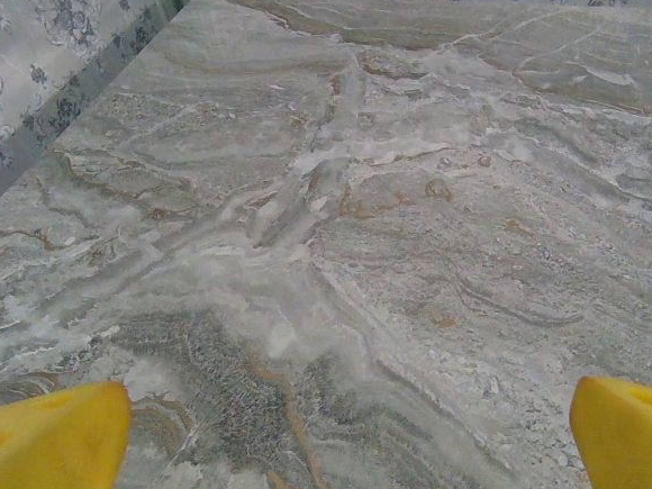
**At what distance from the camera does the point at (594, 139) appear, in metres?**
0.237 metres.

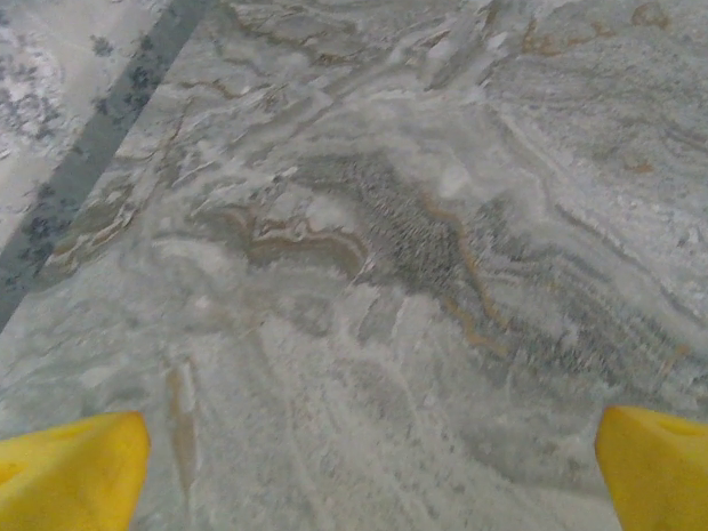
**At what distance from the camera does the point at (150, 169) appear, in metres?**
0.231 metres.

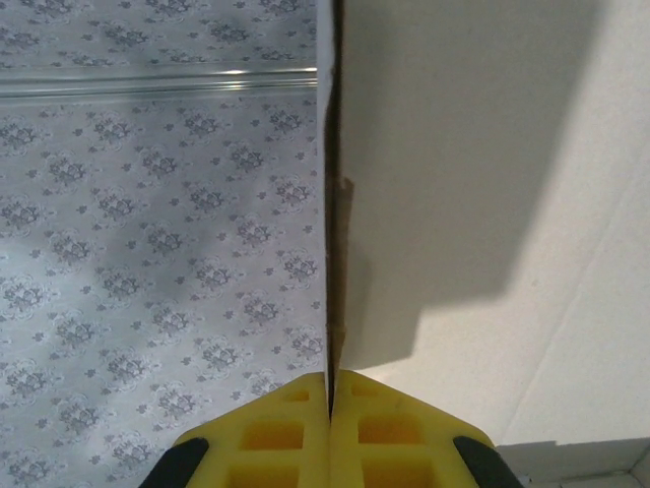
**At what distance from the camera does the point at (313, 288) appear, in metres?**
0.604 metres.

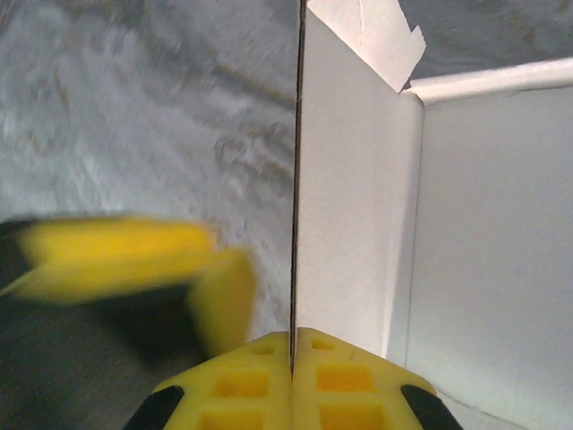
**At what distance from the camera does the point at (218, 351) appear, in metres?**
0.089 metres.

